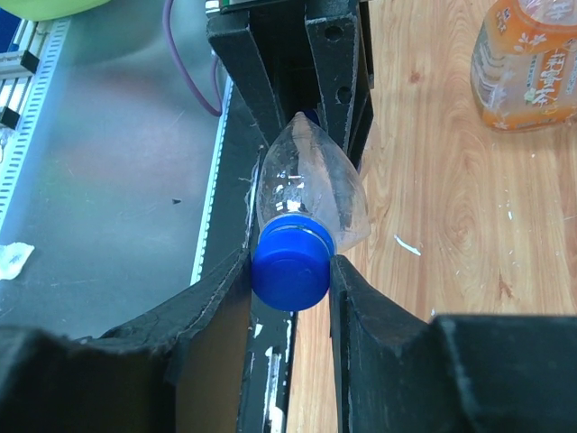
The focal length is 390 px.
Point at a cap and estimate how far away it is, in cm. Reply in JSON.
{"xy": [294, 253], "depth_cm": 13.2}
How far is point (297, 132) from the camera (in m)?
0.19
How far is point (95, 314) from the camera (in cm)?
47.7
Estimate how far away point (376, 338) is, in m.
0.07
